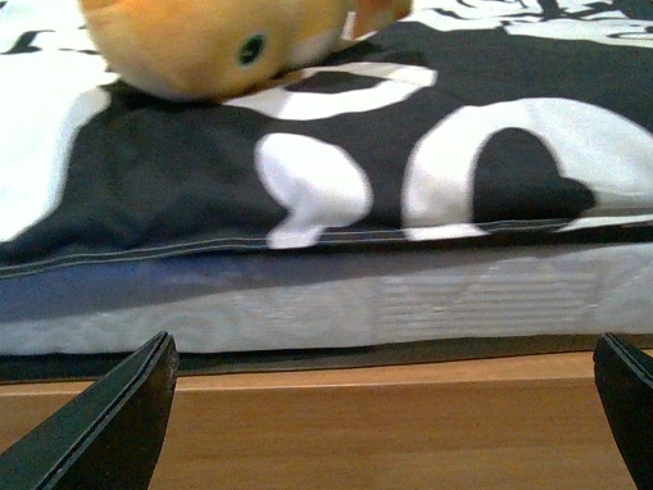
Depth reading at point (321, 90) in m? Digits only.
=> 0.246
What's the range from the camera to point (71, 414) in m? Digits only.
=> 0.076
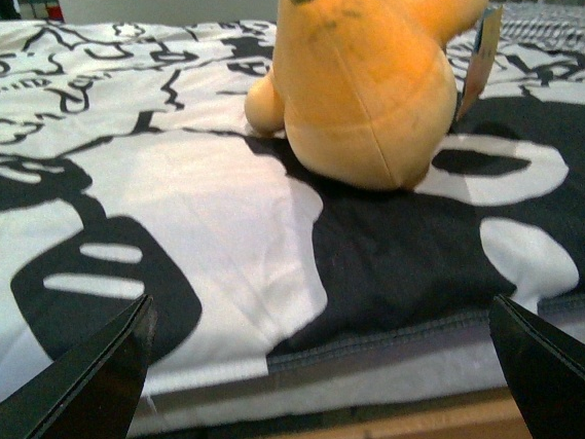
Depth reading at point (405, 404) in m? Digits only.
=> 0.241
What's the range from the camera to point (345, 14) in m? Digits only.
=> 0.191
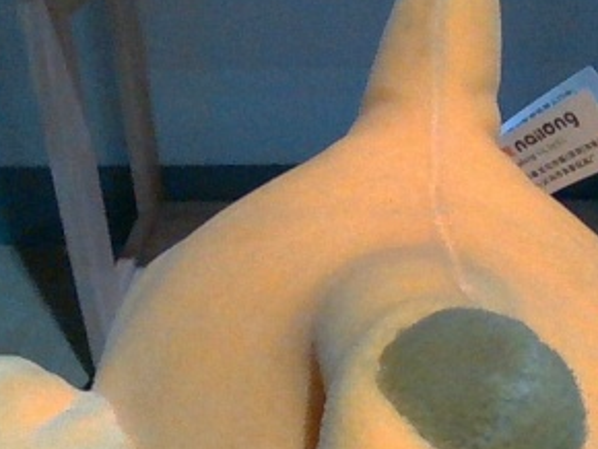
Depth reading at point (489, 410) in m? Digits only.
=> 0.068
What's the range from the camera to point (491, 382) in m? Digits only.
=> 0.069
